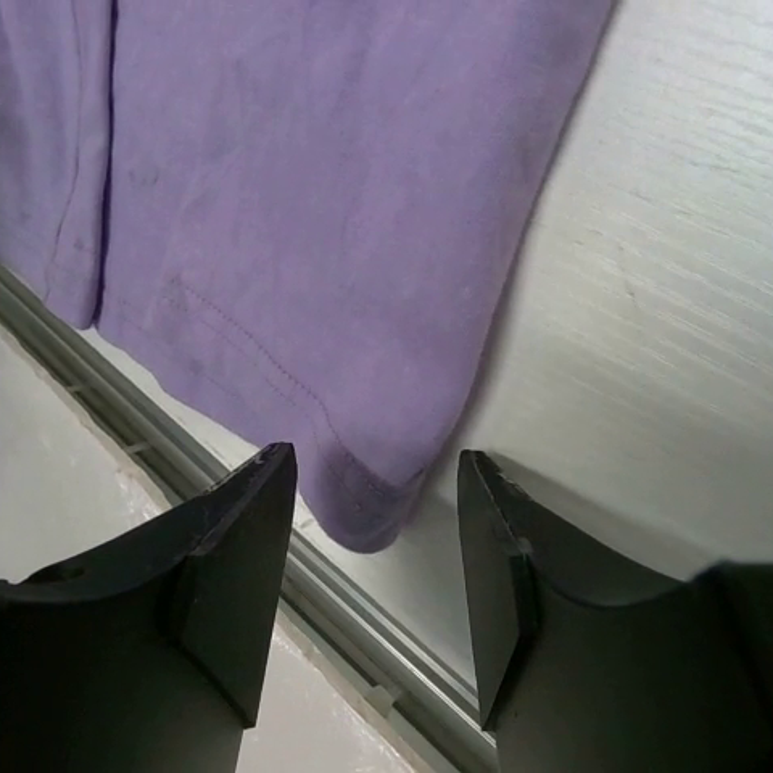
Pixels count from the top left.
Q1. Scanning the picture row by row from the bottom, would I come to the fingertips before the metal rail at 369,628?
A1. No.

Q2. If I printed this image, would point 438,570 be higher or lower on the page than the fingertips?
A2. Lower.

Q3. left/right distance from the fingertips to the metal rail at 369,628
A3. 4 mm left.

